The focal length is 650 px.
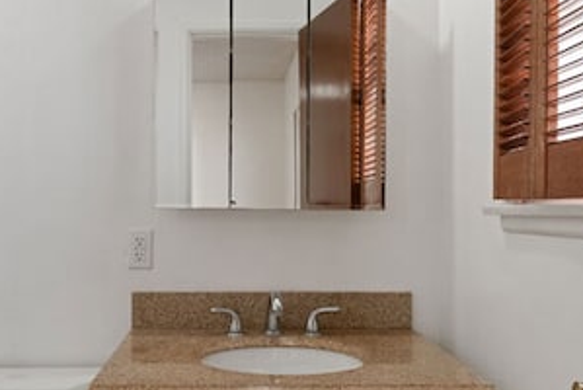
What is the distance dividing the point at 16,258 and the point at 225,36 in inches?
34.8

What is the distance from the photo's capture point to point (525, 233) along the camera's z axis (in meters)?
1.42

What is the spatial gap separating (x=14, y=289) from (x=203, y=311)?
0.56 m

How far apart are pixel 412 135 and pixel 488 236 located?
0.44 metres

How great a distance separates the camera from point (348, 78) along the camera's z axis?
1.87 metres

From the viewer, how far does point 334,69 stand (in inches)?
73.4

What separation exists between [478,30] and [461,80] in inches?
6.5

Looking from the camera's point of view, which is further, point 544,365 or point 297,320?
point 297,320

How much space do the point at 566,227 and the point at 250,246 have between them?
3.19 feet

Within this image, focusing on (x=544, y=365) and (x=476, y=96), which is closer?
(x=544, y=365)

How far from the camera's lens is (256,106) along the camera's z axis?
1.84m

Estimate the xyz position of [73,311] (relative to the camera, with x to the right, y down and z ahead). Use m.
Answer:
(-0.64, 0.34, 1.85)

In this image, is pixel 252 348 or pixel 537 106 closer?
pixel 537 106

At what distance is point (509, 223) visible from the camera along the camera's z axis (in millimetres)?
1474

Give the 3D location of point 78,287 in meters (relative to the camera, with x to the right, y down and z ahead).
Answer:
(-0.63, 0.27, 1.86)

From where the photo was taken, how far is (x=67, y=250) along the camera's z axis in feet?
6.08

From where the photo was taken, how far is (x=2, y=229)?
1.83 m

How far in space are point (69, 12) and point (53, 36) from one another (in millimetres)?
83

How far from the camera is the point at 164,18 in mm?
1823

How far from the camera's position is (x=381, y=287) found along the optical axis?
1.96 metres

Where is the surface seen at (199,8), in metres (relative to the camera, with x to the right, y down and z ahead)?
(-0.26, -0.53, 1.83)
